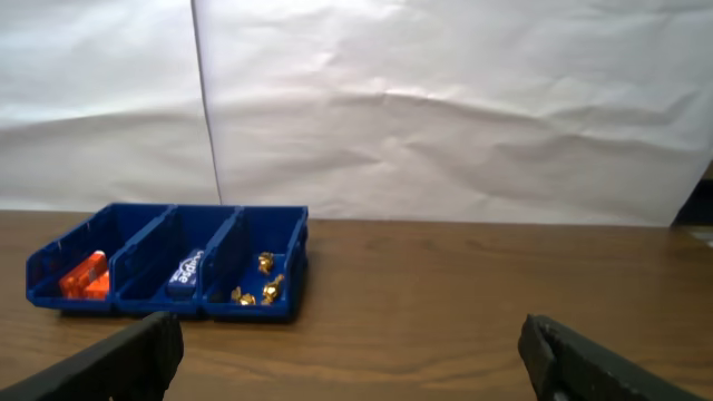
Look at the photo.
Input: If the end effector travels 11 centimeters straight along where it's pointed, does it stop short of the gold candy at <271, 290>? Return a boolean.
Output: true
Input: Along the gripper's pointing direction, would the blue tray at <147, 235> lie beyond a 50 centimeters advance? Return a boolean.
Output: false
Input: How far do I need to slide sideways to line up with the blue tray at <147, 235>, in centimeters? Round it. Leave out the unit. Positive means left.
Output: +26
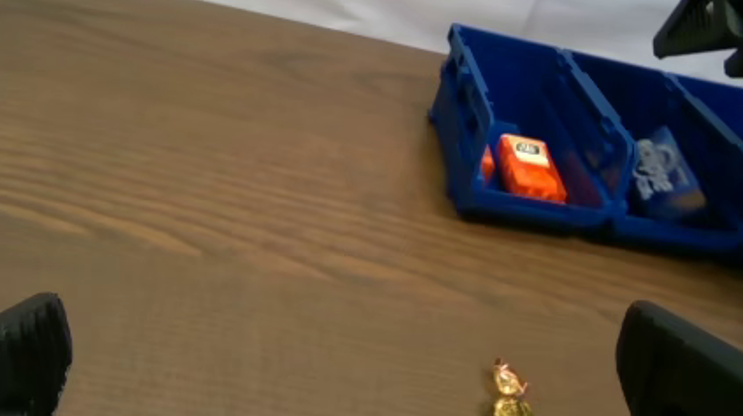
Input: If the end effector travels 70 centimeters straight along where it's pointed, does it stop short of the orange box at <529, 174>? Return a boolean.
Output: false
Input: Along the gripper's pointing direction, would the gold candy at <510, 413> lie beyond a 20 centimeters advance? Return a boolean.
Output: false
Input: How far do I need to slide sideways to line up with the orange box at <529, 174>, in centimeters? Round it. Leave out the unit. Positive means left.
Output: -12
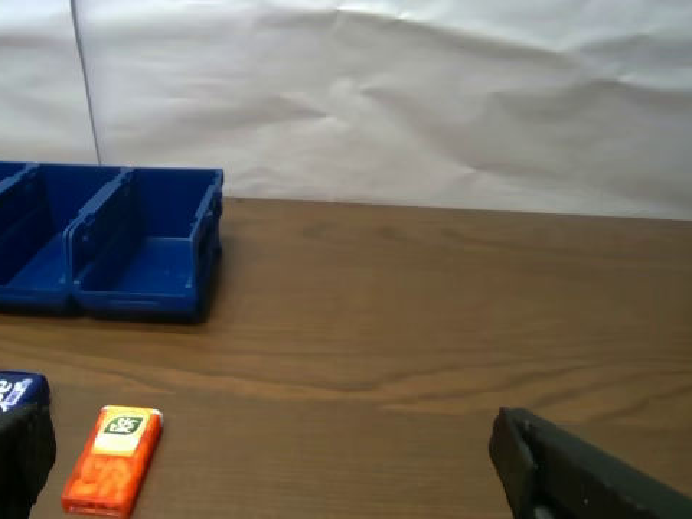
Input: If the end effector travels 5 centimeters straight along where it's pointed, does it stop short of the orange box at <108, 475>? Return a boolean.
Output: true
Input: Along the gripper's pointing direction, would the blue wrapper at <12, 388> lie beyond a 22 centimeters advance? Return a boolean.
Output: false
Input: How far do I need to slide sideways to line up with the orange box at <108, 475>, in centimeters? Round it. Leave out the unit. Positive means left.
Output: +9
